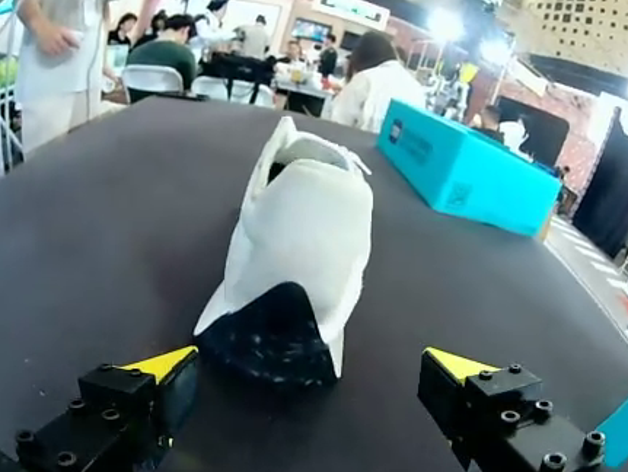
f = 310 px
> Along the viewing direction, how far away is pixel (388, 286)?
Roughly 27.6cm
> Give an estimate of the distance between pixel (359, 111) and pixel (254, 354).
Roughly 119.1cm
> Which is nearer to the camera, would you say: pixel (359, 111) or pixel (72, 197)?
Pixel (72, 197)
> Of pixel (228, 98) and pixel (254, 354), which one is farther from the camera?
Pixel (228, 98)
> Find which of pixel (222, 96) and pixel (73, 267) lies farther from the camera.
Pixel (222, 96)
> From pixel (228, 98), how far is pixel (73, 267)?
Roughly 130.3cm
